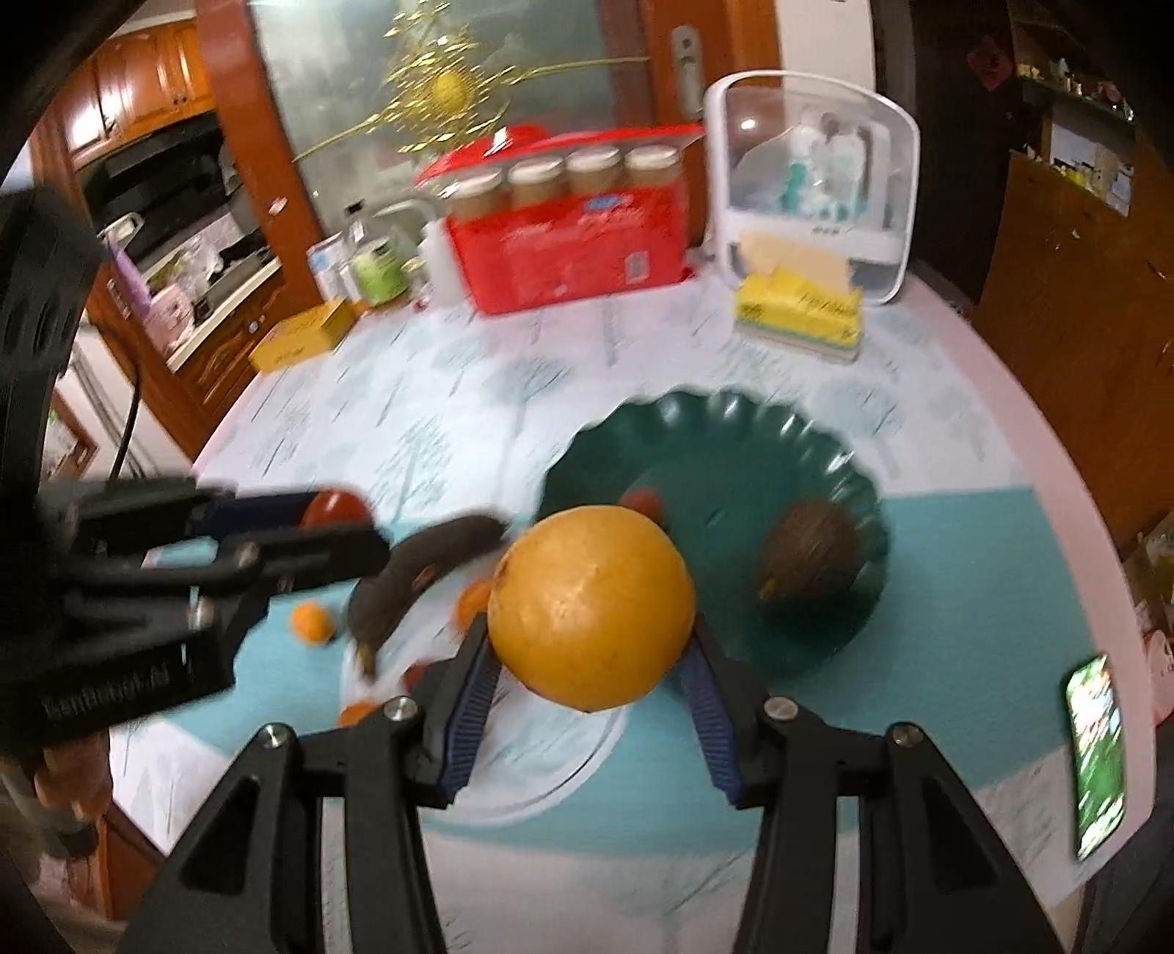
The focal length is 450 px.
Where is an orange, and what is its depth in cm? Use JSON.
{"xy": [593, 607], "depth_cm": 9.2}
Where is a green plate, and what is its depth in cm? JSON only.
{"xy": [723, 459], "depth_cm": 33.3}
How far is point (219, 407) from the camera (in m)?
1.119
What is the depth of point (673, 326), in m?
0.469
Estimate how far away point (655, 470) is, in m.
0.339
